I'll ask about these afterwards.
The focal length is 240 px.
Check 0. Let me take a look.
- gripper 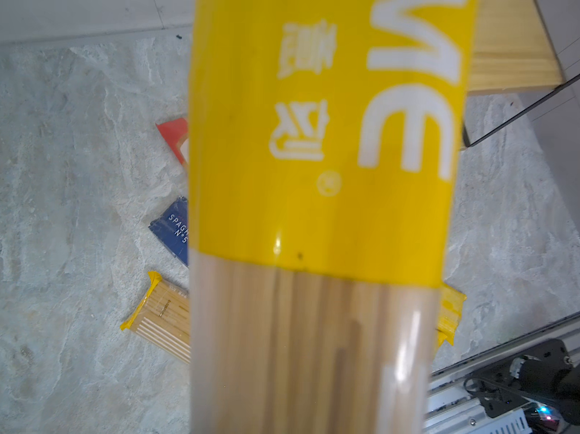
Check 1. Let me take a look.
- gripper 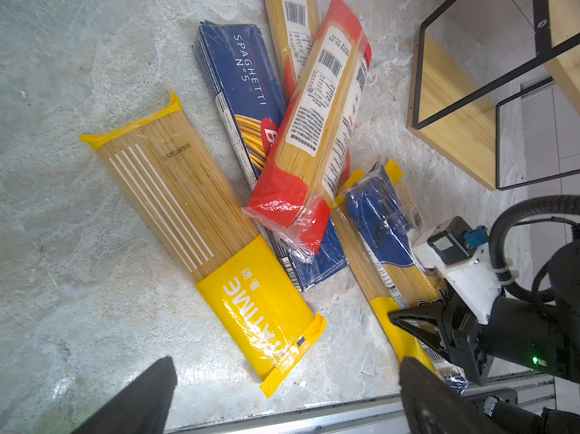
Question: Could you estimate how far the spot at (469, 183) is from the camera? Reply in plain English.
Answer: The spot at (469, 183) sits 19.8 in from the camera.

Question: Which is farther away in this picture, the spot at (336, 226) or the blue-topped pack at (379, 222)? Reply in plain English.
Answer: Comparing the blue-topped pack at (379, 222) and the spot at (336, 226), the more distant object is the spot at (336, 226).

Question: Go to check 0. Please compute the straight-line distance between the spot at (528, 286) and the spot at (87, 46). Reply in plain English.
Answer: The segment joining the spot at (528, 286) and the spot at (87, 46) has a length of 37.5 in.

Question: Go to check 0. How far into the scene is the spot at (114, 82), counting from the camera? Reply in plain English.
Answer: The camera sees the spot at (114, 82) at a depth of 17.6 in.

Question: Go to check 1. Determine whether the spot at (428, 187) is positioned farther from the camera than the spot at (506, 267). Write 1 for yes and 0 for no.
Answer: 1

